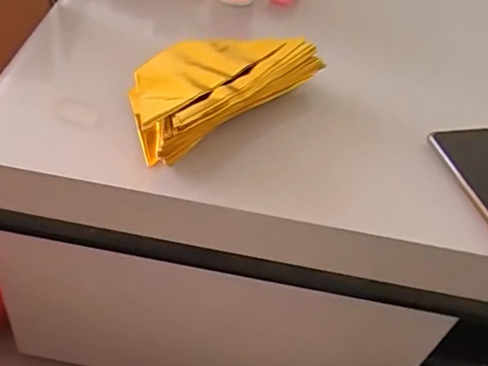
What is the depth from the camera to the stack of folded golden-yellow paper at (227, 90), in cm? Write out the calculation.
Opposite edges: (143, 153), (315, 46)
True span across the view ~ 20.8 cm
Span in the image = sqrt((315 - 143)**2 + (153 - 46)**2) = 203 px
Focal length ~ 530 px
Depth = focal length * true span / span in the image = 530 * 20.8 / 203 = 54.3 cm
